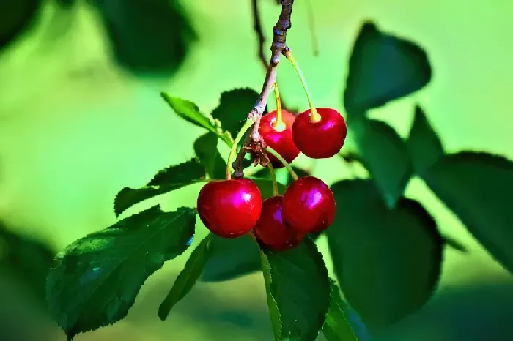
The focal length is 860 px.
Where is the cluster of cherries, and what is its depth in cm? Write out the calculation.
Pixel: (297, 199)
Endpoints: (234, 237), (339, 114)
Span in the image = sqrt((339 - 234)^2 + (237 - 114)^2) = 162 px
Physical span ≈ 4.9 cm
Distance = focal length * physical span / span in the image = 860 * 4.9 / 162 = 26.0 cm
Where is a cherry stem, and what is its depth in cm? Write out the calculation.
Pixel: (303, 83)
Endpoints: (287, 47), (318, 121)
Span in the image = sqrt((318 - 287)^2 + (121 - 47)^2) = 80 px
Physical span ≈ 2.4 cm
Distance = focal length * physical span / span in the image = 860 * 2.4 / 80 = 25.8 cm
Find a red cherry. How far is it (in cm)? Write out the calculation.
Pixel: (229, 206)
Endpoints: (198, 212), (261, 201)
Span in the image = sqrt((261 - 198)^2 + (212 - 201)^2) = 64 px
Physical span ≈ 1.9 cm
Distance = focal length * physical span / span in the image = 860 * 1.9 / 64 = 25.5 cm
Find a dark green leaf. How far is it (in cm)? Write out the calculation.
Pixel: (113, 267)
Endpoints: (52, 315), (191, 208)
Span in the image = sqrt((191 - 52)^2 + (315 - 208)^2) = 175 px
Physical span ≈ 5.4 cm
Distance = focal length * physical span / span in the image = 860 * 5.4 / 175 = 26.5 cm
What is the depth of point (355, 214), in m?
0.355
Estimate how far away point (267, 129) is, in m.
0.285
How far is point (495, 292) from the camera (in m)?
0.482
